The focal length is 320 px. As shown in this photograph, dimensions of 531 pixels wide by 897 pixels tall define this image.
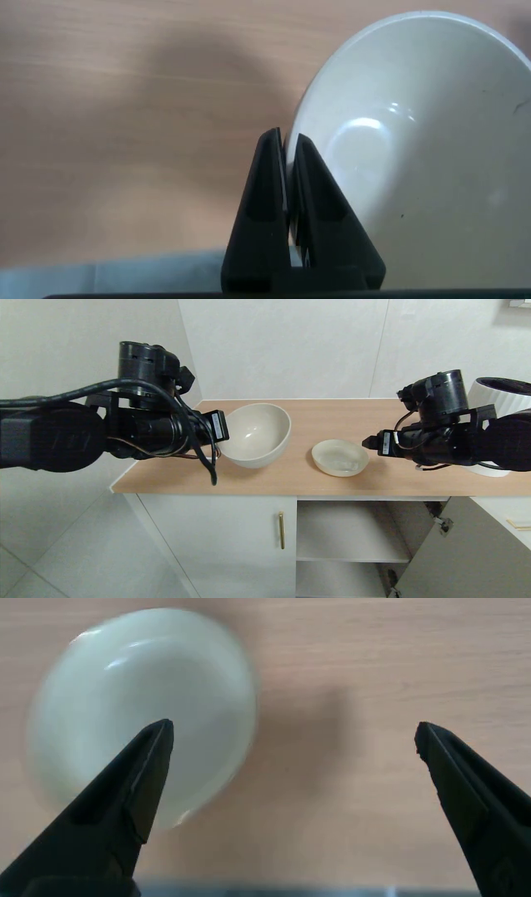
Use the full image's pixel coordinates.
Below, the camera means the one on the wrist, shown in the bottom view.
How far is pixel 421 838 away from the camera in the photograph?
0.588ft

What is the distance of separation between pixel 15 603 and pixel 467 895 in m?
0.39

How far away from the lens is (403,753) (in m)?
0.20

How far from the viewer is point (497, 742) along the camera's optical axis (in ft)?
0.64

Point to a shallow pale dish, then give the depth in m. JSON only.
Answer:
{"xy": [144, 714], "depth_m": 0.223}

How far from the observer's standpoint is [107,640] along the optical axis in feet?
0.75

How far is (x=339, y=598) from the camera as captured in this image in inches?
9.67

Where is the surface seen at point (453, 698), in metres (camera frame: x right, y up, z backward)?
(0.123, 0.032, -0.207)

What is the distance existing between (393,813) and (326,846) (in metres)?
0.04

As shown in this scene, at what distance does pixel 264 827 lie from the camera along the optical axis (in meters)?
0.19

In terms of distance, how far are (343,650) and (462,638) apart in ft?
0.28

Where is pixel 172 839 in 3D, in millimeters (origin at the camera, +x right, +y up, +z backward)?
(-54, -53, -192)

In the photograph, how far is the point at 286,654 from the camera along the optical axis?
231 mm

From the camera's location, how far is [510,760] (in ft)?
0.62

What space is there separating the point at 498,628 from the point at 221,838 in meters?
0.24
